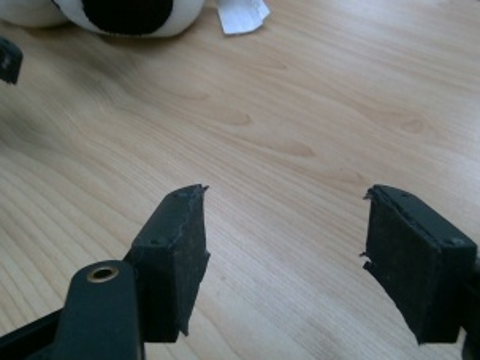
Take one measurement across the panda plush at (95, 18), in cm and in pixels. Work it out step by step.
Real size ~ 18.2 cm
Edges: (0, 18), (195, 18)
Apparent size = 195 - 0 = 195 px
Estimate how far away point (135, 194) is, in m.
0.20
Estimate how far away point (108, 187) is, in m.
0.20
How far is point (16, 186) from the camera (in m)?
0.21
